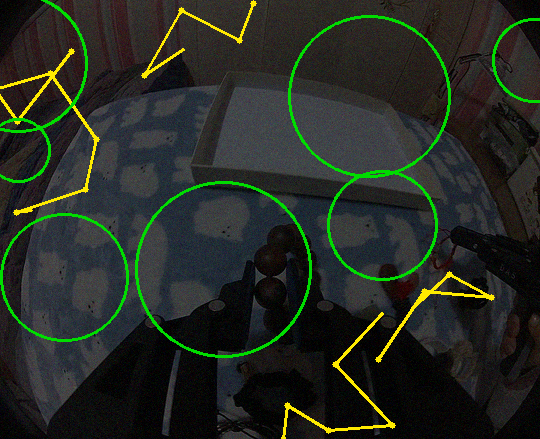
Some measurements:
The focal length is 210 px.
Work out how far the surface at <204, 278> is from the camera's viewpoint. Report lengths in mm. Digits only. 181
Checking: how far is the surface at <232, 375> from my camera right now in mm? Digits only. 140
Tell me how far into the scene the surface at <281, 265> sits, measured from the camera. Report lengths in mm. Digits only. 116
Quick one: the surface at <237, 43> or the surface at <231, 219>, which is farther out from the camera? surface at <237, 43>
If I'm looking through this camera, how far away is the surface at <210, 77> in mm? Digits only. 882
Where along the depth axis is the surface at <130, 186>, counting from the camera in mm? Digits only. 212
